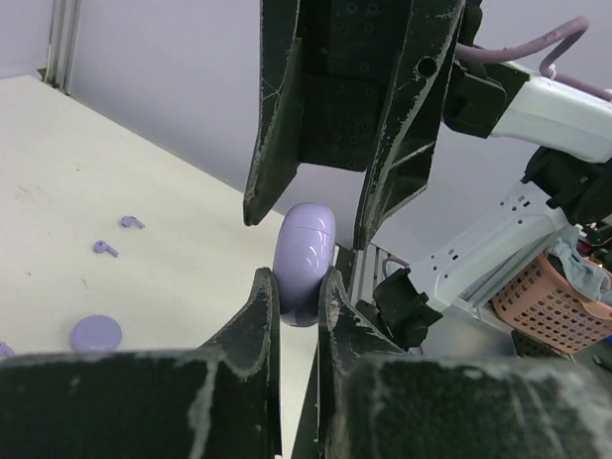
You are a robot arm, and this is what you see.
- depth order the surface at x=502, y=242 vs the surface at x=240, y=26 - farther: The surface at x=240, y=26.
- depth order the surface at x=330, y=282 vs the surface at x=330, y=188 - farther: The surface at x=330, y=188.
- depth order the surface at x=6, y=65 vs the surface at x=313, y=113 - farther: The surface at x=6, y=65.
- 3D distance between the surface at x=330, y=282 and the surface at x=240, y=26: 70.2 centimetres.
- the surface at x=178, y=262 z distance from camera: 56.4 centimetres.
